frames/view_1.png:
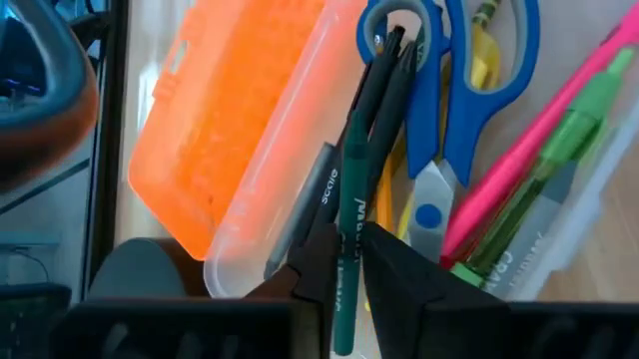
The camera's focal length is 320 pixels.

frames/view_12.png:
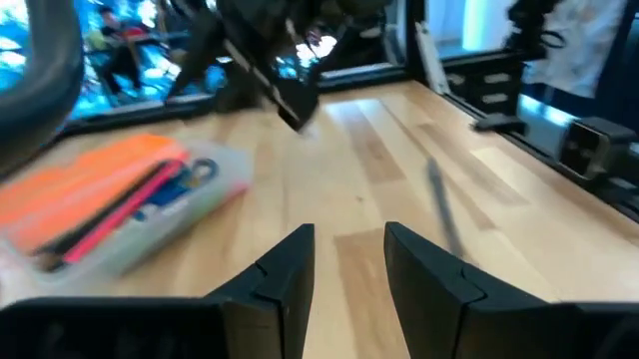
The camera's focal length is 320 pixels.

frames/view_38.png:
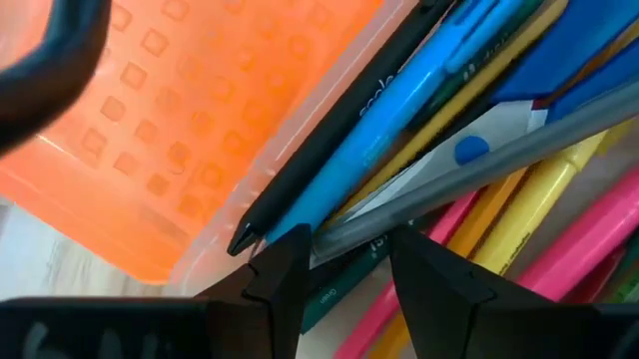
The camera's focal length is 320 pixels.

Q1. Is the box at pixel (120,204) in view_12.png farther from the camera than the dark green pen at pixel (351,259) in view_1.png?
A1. yep

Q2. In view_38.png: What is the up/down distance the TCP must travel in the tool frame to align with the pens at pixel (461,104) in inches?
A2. 2 inches up

